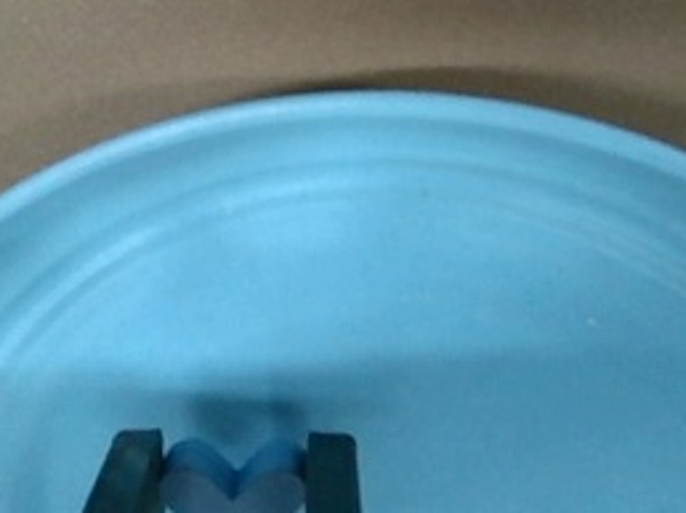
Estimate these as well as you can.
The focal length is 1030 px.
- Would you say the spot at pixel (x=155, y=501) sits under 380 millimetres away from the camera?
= Yes
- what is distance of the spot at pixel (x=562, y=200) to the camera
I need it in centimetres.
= 14.7
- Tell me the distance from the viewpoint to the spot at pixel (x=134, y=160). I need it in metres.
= 0.138
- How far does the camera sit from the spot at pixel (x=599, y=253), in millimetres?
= 154
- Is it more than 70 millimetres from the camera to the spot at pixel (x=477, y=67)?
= Yes
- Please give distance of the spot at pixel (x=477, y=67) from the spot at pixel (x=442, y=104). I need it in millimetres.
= 29
